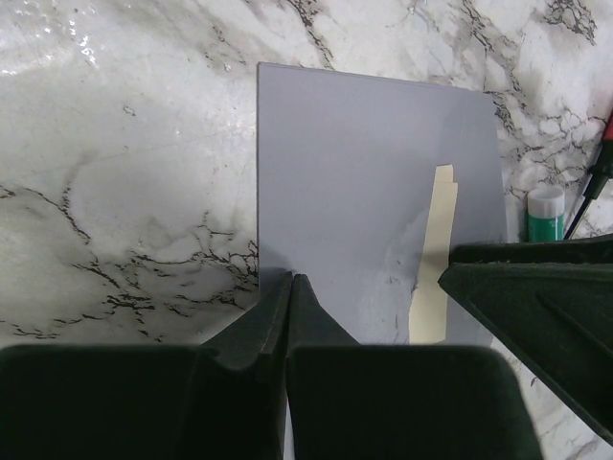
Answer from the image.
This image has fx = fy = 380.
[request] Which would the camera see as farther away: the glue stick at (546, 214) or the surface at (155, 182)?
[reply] glue stick at (546, 214)
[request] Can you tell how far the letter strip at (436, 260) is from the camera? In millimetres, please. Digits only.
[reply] 202
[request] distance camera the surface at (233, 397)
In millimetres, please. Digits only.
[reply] 47
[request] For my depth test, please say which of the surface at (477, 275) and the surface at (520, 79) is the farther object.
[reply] surface at (520, 79)
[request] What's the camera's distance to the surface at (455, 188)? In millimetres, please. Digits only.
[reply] 196
